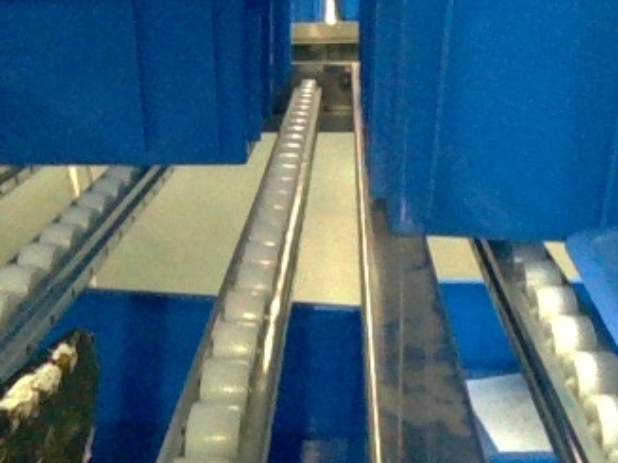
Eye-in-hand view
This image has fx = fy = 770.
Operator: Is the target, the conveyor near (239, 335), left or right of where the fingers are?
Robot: Left.
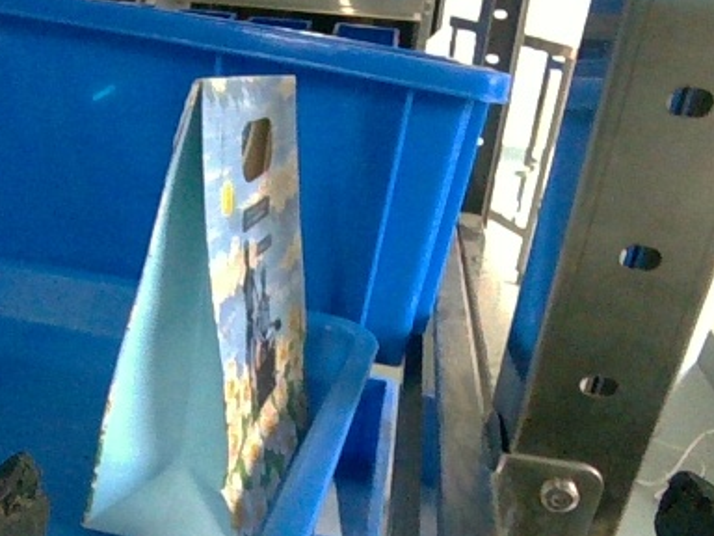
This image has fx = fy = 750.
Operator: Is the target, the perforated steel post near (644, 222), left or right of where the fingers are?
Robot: Right.
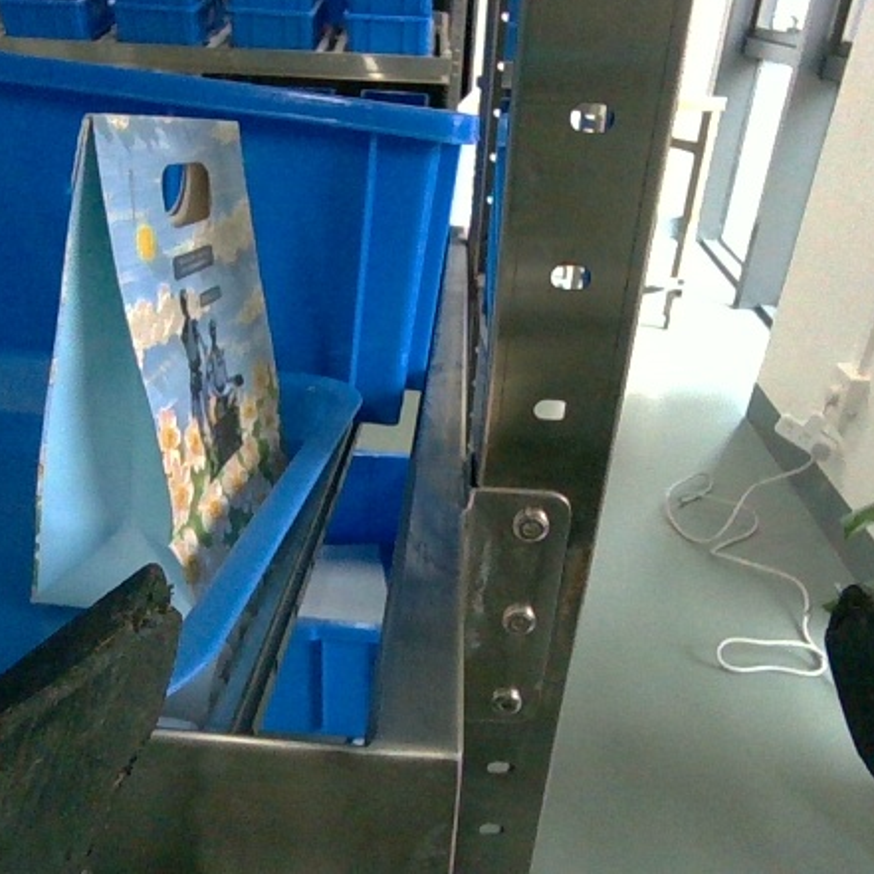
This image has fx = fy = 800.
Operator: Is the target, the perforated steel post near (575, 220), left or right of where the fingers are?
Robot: Right.
